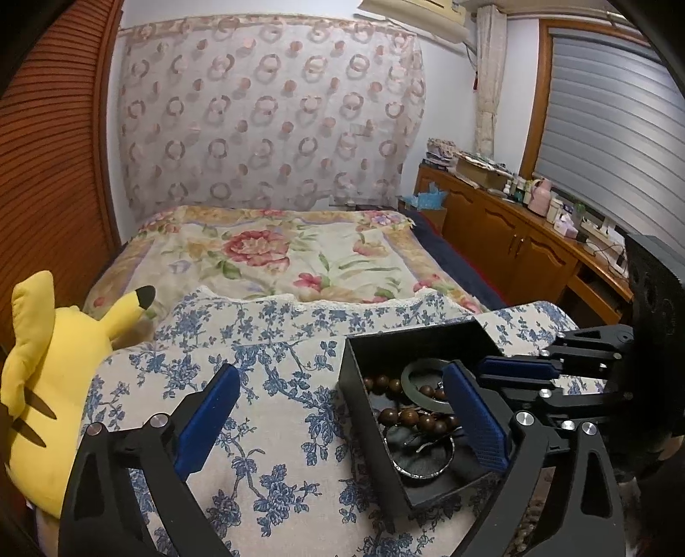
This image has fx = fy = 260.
Which is the more faraway one, the surface at (436, 145) or the surface at (135, 282)?
=> surface at (436, 145)
What's the depth of the surface at (192, 175) in this frame? (in cm)
=> 151.9
What's the range from the camera to the surface at (123, 250)? (in cm)
=> 78.3
Let me know the depth of the surface at (339, 154). (in cm)
=> 177.7
How much farther away does the surface at (382, 398) sit than the surface at (315, 500)? (in cm)
=> 7.4
